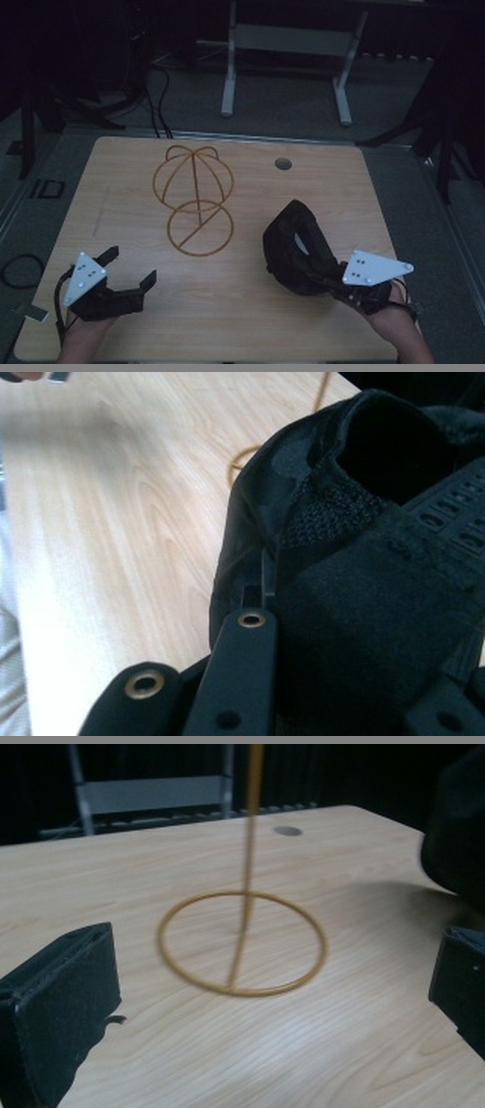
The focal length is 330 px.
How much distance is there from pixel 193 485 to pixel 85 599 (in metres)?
0.171

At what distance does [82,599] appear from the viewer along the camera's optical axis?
10.48 inches

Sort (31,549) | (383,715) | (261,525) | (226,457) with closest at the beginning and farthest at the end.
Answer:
(383,715), (261,525), (31,549), (226,457)

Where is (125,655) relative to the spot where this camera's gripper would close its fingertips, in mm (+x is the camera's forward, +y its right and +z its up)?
(131, -99, -67)

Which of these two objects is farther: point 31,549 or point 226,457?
point 226,457

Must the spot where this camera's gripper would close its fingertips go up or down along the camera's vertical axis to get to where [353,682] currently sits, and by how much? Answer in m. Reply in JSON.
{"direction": "down", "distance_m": 0.018}

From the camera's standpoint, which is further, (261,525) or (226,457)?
(226,457)

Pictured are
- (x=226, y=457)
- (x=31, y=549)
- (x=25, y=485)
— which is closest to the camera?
(x=31, y=549)

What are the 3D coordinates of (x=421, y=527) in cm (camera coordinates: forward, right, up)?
(7.0, 3.9, 0.6)

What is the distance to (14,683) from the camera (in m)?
0.268

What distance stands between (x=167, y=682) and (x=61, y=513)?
0.307 metres

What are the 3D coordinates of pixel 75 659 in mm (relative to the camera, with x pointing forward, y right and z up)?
(236, -117, -74)

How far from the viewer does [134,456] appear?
392 millimetres

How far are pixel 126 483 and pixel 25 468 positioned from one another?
10.3 cm

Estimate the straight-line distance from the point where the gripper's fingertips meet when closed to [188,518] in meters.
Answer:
0.242

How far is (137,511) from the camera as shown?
1.104 feet

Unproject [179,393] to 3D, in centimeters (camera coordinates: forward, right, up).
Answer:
(51.0, -9.6, 24.6)

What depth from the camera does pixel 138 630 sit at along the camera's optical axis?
256 millimetres

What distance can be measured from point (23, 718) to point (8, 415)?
1.137ft

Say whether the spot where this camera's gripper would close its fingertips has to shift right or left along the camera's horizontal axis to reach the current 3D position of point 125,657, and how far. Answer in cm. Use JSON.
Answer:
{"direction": "left", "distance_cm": 9.9}

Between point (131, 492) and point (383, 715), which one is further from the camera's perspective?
point (131, 492)

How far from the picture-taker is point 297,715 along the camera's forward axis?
0.073m

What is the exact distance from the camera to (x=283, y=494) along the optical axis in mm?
104

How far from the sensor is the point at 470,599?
0.200 feet

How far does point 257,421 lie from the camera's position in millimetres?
491

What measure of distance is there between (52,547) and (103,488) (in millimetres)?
88

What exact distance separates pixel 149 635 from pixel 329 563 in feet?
0.692
